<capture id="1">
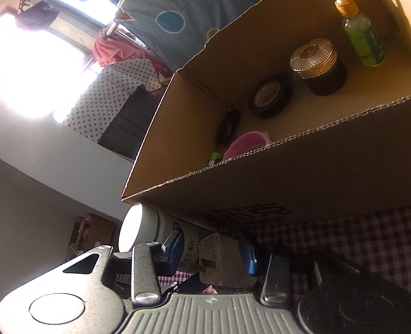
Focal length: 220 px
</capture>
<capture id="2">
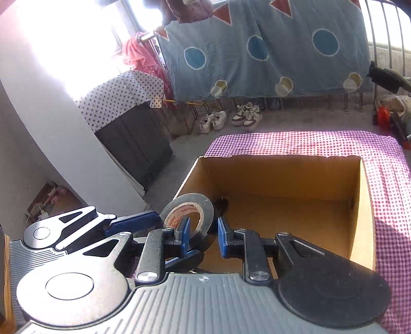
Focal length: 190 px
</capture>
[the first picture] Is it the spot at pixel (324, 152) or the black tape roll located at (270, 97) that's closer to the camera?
The spot at pixel (324, 152)
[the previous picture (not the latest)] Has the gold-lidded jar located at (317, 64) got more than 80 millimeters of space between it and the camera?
Yep
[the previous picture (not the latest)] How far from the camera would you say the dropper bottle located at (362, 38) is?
139 millimeters
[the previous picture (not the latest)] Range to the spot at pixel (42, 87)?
1339 millimeters
